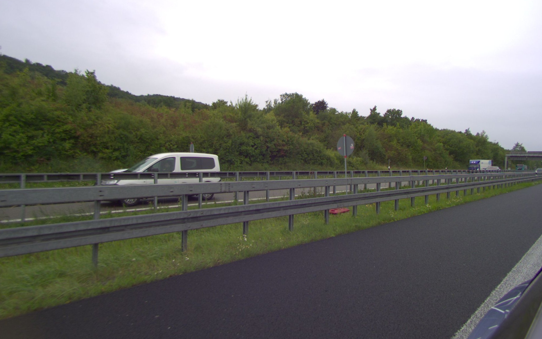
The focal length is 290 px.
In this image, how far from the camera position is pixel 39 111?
55.9ft

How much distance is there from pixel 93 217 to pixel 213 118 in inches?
742

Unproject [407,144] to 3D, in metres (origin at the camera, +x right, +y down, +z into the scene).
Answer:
(35.76, -6.36, 75.61)

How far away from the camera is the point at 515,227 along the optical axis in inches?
283

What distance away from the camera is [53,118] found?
57.4 ft

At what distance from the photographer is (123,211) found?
7.38 metres

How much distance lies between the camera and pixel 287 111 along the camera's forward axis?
69.8m

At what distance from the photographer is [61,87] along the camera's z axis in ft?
66.8

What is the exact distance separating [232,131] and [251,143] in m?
2.05

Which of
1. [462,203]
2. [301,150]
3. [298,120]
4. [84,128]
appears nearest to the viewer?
[462,203]

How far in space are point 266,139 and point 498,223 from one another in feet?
70.8

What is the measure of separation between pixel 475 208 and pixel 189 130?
1994 cm

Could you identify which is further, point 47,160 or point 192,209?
point 47,160

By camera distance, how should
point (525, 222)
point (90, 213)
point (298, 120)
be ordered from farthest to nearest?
point (298, 120), point (525, 222), point (90, 213)

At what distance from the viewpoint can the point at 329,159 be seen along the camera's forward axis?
34748 mm

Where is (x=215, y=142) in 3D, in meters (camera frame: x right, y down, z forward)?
(-4.79, -2.24, 24.63)

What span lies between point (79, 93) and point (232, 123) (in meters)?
11.5

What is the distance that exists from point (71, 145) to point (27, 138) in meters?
2.21

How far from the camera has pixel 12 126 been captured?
1579 centimetres

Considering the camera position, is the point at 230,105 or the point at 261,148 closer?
the point at 261,148

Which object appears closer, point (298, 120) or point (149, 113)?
point (149, 113)

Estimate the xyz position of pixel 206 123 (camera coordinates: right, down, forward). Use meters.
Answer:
(-5.46, -3.74, 24.27)

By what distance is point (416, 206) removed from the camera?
1054 centimetres
